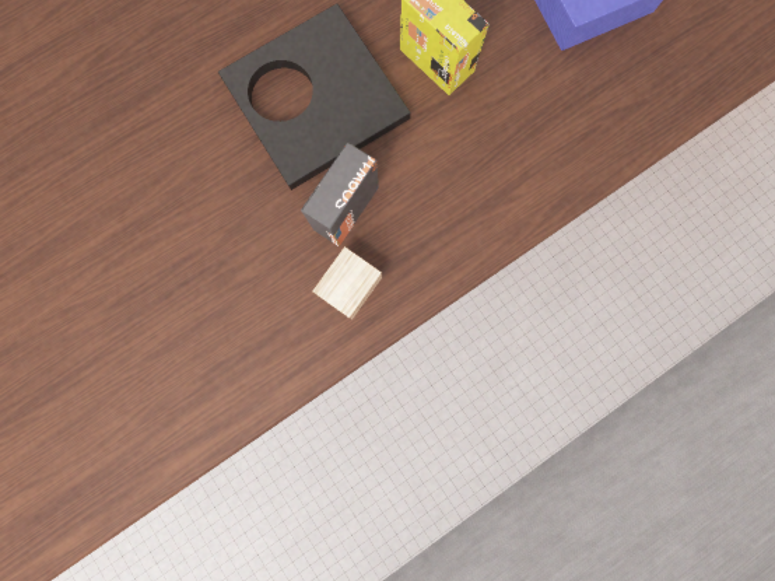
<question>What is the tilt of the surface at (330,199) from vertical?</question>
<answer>90°</answer>
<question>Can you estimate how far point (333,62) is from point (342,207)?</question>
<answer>144mm</answer>
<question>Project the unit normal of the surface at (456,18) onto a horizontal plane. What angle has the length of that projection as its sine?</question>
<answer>0°</answer>
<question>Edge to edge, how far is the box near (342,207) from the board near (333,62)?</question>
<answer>14mm</answer>
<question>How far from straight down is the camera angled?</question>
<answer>5°</answer>
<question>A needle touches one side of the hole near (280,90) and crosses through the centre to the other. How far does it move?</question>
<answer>51mm</answer>
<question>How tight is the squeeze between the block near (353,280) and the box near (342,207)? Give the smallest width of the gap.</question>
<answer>9mm</answer>
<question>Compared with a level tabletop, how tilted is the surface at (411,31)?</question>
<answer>90°</answer>
